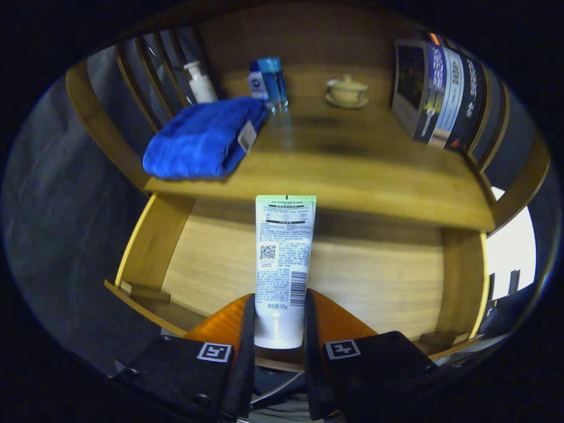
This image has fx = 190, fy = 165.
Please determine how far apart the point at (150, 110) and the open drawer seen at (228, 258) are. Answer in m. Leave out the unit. 0.337
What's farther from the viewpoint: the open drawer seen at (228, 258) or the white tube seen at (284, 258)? open drawer
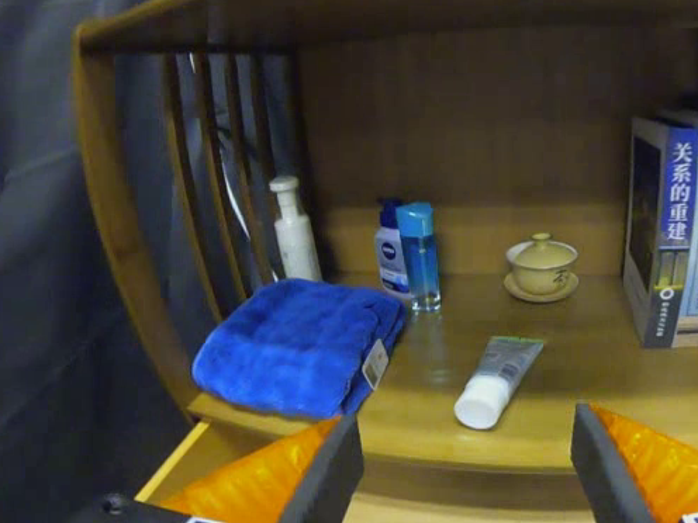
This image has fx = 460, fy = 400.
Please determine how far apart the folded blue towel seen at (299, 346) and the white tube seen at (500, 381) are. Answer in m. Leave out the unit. 0.183
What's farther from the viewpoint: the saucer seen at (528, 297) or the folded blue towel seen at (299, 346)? saucer
